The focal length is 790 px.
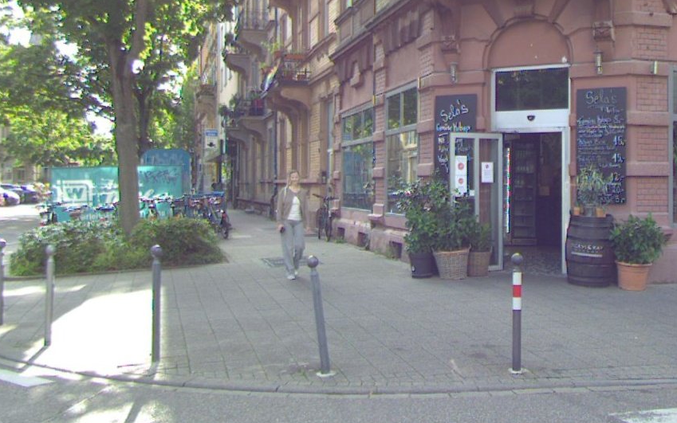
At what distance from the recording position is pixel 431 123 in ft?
40.8

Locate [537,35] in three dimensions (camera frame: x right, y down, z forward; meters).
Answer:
(3.07, -2.59, 11.76)

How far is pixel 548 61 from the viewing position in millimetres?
11719

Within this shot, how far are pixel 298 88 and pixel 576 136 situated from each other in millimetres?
13287

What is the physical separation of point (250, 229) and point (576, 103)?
1221 centimetres

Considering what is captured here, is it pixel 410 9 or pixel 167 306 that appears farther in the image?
pixel 410 9

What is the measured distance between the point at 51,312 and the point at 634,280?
7.47m

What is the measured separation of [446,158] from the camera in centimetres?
1175

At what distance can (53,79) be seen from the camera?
35.7 metres

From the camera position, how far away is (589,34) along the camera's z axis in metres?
11.0

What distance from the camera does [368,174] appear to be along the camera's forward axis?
629 inches

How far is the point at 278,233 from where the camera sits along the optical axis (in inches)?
477

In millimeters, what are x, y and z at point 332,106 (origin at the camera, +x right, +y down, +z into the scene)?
(-100, -2594, 20009)

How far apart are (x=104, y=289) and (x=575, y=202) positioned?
22.1ft

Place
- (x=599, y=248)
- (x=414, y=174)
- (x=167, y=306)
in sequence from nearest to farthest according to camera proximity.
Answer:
(x=167, y=306) → (x=599, y=248) → (x=414, y=174)

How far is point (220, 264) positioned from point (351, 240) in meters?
4.40

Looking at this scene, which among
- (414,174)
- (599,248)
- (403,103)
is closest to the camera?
(599,248)

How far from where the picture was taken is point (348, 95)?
731 inches

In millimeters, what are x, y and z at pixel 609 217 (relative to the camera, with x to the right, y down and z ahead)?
(3800, 70, 10751)

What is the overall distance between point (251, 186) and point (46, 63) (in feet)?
46.2

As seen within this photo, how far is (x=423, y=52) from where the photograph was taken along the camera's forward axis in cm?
1275

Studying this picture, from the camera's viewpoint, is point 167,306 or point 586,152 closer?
point 167,306
